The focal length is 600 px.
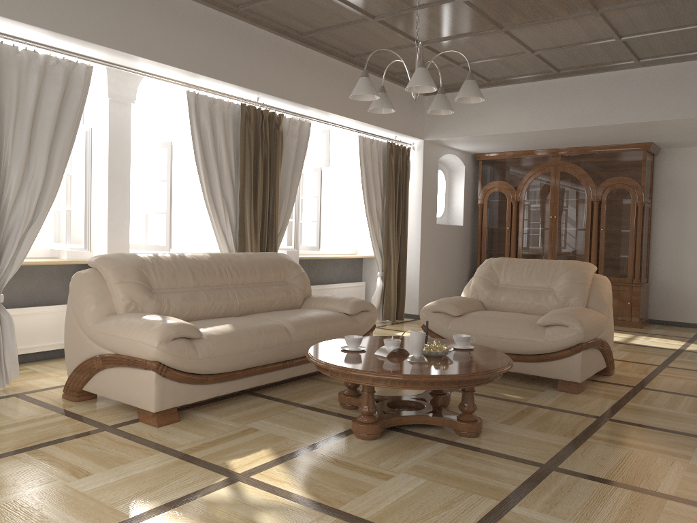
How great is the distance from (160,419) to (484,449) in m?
1.71

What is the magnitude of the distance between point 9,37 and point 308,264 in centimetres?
420

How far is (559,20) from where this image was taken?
499 centimetres

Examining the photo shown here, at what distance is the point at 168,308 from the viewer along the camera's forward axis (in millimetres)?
3827

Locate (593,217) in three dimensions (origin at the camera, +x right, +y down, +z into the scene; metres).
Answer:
(3.19, -0.57, 7.84)

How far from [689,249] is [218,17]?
635 centimetres

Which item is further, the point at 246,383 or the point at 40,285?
the point at 40,285

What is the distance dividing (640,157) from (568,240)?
4.40 ft

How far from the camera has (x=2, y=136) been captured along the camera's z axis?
3819 mm

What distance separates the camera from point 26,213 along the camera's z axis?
12.9ft

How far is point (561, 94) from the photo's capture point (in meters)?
6.66

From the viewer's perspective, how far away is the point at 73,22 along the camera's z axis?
3.96 metres

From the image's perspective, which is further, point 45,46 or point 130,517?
point 45,46

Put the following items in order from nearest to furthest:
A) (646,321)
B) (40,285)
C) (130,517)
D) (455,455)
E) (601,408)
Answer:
(130,517)
(455,455)
(601,408)
(40,285)
(646,321)

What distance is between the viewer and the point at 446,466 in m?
2.78

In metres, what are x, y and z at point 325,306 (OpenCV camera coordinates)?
(-0.19, 0.36, 4.76)

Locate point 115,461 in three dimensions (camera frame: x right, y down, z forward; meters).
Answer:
(-1.06, 0.90, 2.73)

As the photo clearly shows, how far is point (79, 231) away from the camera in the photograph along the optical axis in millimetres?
5006

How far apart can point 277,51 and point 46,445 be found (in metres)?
3.90

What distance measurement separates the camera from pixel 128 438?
9.95ft

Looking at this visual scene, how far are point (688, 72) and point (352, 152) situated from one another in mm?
4045

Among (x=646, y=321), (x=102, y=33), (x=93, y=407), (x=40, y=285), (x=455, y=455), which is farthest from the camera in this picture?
(x=646, y=321)

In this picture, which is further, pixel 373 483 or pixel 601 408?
pixel 601 408
